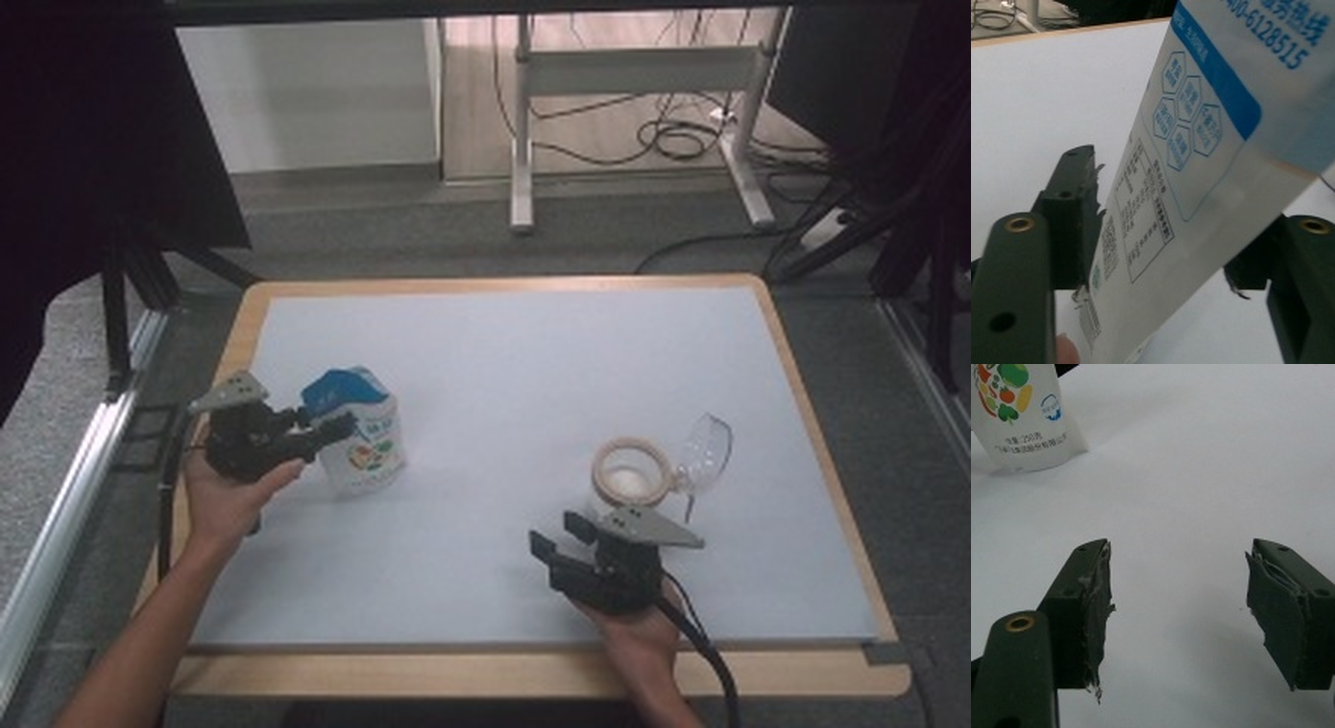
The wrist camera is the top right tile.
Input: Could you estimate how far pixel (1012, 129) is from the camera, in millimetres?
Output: 268 millimetres or so.
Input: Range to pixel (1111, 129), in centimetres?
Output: It's roughly 30.6 centimetres from the lens.
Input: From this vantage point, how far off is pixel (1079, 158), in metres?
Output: Roughly 0.106 metres from the viewpoint.
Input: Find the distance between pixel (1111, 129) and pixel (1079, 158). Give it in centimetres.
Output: About 20.5 centimetres apart.
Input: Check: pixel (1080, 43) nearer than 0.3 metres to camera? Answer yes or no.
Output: No.
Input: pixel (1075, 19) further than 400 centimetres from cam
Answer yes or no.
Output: No.
